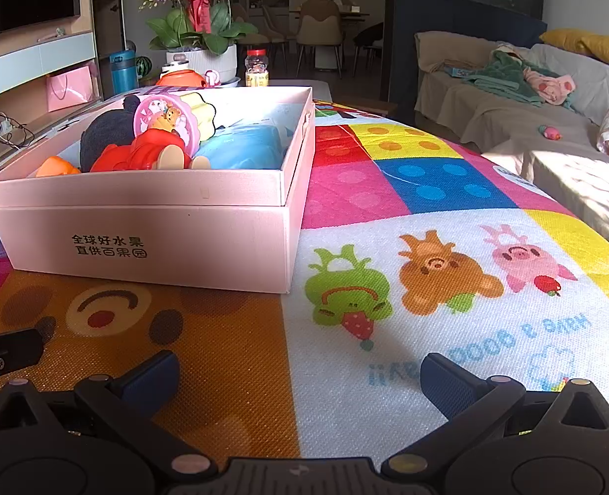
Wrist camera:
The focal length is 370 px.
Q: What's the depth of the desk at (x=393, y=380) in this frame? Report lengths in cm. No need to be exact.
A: Estimated at 14 centimetres.
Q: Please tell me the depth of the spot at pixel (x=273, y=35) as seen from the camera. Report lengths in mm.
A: 3994 millimetres, roughly.
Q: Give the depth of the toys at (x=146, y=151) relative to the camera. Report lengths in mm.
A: That's 175 millimetres.
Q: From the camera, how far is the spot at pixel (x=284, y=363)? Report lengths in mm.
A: Maybe 153 millimetres.
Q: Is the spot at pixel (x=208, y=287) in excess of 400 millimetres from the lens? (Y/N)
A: N
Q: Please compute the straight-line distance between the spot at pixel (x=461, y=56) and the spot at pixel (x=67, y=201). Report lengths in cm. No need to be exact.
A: Estimated: 196 centimetres.
